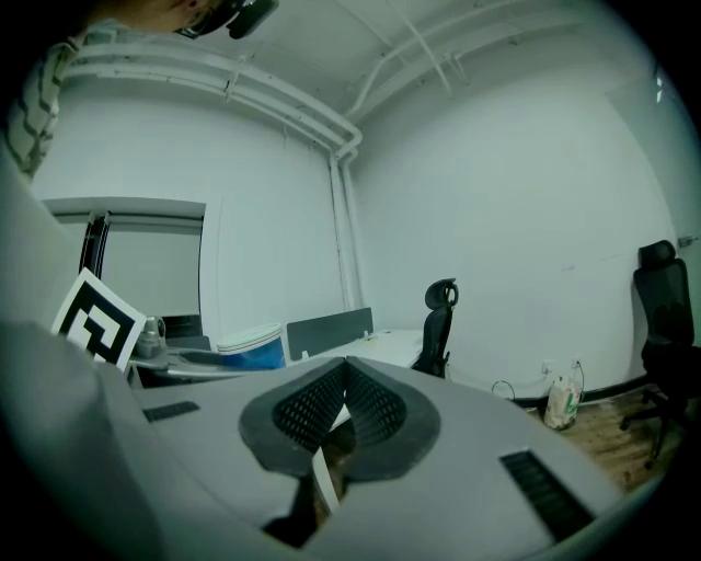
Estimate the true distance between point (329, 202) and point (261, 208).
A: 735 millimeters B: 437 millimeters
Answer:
A
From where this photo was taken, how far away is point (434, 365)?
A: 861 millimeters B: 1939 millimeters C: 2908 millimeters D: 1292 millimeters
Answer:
A
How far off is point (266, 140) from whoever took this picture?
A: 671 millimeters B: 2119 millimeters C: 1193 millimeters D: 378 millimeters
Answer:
C
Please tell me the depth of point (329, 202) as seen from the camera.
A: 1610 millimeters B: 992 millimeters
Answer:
A
